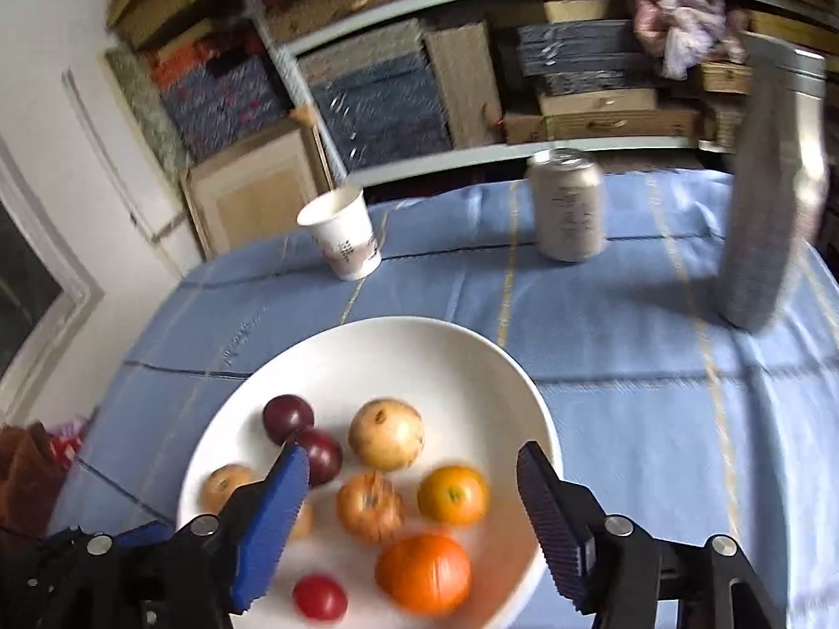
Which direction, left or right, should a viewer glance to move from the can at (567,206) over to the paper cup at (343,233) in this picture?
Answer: left
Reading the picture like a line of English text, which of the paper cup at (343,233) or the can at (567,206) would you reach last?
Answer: the can
